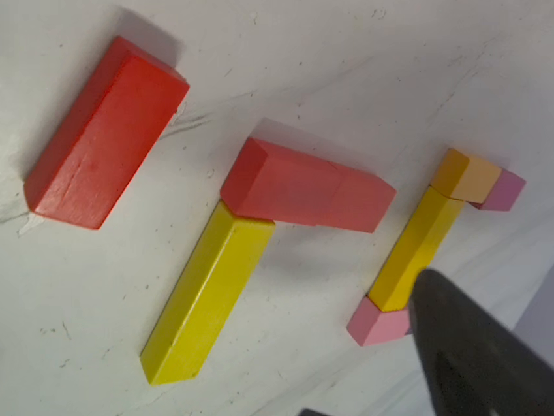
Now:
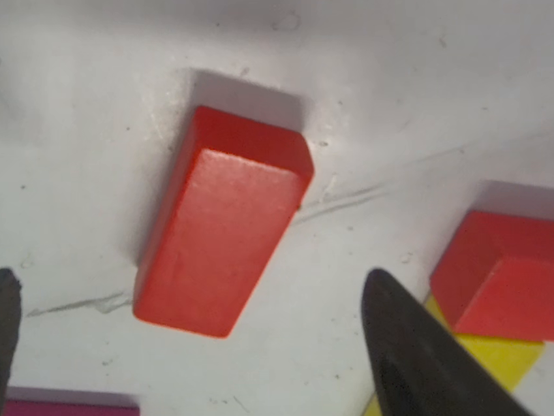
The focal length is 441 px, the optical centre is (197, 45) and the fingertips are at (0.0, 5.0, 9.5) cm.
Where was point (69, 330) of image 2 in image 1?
out of view
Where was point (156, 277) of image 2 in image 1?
[59, 177]
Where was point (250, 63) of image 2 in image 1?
[156, 12]
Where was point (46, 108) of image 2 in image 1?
[0, 16]
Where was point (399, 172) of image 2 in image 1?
[219, 106]
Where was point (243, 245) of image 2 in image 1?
[132, 144]
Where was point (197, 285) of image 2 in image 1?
[91, 180]
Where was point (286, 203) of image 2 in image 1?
[163, 118]
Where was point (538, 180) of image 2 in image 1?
[281, 119]
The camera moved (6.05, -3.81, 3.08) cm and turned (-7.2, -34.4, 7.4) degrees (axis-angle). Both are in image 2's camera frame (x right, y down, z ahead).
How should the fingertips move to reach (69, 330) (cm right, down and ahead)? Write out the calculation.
Match in image 1: out of view, so can't triangulate
Depth ≈ 14.7 cm
Right of the camera ≈ -4.3 cm
Down from the camera ≈ 8.9 cm
Offset = (right, down, depth) − fingertips = (-4.3, 8.9, 14.7) − (0.0, 5.0, 9.5) = (-4.3, 3.9, 5.2) cm
Between the fingers? no
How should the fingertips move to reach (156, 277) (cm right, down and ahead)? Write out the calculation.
Match in image 1: (59, 177)
Lens distortion: small
Without the rotation = (59, 177) rotated by (7.2, 34.4, -7.4) degrees = (346, 117)
Disparity in x = 346 − 156 = 190 px
Pixels from centre = 346 − 197 = 149 px
Depth = (focal length × move right − pixels from centre × move ahead) / disparity = (441 × 6.05 − 149 × 3.08) / 190 = (2668.05 − 458.92) / 190 = 2209.13 / 190 = 11.6 cm
Right of the camera ≈ -1.1 cm
Down from the camera ≈ 5.7 cm
Offset = (right, down, depth) − fingertips = (-1.1, 5.7, 11.6) − (0.0, 5.0, 9.5) = (-1.1, 0.7, 2.1) cm
Between the fingers? no
